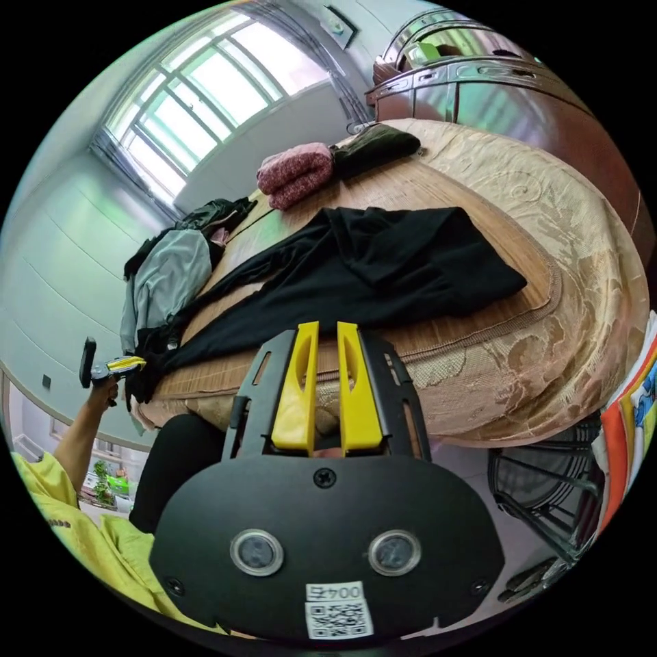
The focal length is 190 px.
[request] From the camera, how far is the spot at (161, 302), in inches? A rough figure will do.
[reply] 26 inches
[request] Quick one: the spot at (326, 267) or the spot at (479, 354), which is farther out from the camera?
[reply] the spot at (326, 267)
[request] Checking: how far is the spot at (361, 187) from my camera right now, in inches? A rough figure will do.
[reply] 18 inches
[request] What depth does the camera see the spot at (304, 240) at, in inches? A rough figure will do.
[reply] 15 inches
[request] How much extra depth does the spot at (493, 348) have over the spot at (364, 438), in inches? A rough figure will do.
[reply] 3 inches
[request] Kindly provide the distance between the spot at (364, 438) and the spot at (161, 302). [inches] A rough figure will do.
[reply] 38 inches
